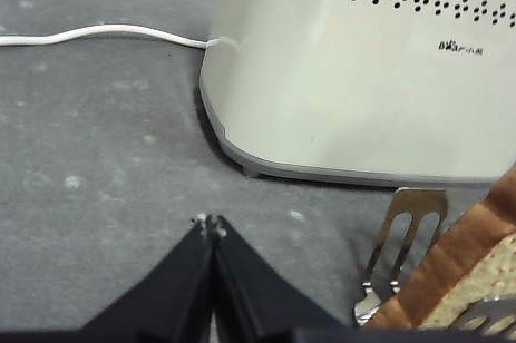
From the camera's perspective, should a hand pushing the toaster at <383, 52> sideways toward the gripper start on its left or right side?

right

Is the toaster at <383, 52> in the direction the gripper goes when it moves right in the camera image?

yes

